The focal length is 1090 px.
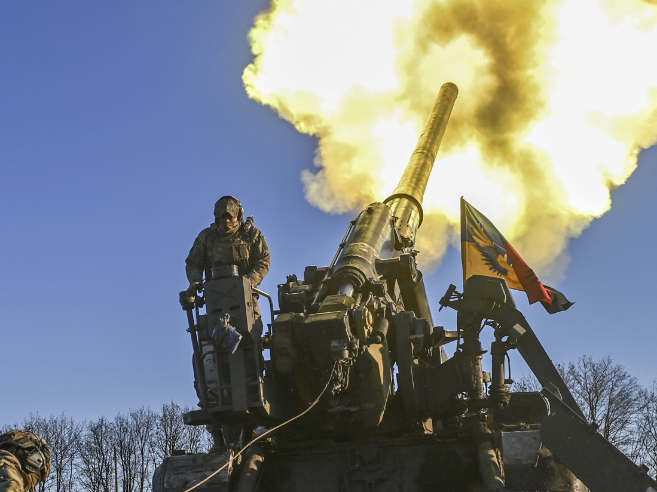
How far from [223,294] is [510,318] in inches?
154

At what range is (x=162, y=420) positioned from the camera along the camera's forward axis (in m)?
61.9

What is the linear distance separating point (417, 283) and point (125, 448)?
167ft

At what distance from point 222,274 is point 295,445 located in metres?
2.30

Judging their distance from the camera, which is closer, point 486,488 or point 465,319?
point 486,488

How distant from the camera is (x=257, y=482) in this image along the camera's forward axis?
11.7 m

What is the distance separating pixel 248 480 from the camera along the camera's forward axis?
37.4 feet

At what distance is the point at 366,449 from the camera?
12.0 m

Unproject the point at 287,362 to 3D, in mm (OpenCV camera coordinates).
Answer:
(-436, 1226, 11427)

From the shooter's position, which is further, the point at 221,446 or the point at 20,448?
the point at 221,446

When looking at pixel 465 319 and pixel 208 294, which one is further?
pixel 465 319

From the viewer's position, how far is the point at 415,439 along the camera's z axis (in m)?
12.1

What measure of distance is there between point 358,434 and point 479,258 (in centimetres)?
327

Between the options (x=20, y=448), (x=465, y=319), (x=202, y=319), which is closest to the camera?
(x=20, y=448)

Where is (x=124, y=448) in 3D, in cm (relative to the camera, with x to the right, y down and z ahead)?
(-1172, 1167, 6157)

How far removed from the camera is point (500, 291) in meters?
13.4

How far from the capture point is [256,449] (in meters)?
11.9

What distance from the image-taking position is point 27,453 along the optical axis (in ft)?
20.6

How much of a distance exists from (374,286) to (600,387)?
4418cm

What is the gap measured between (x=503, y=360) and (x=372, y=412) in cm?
208

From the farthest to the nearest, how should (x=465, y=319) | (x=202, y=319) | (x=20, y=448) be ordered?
(x=465, y=319) > (x=202, y=319) > (x=20, y=448)

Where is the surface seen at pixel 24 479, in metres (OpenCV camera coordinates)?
(-1.78, 1.37, 6.24)

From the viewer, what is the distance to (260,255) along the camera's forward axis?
11.5 meters
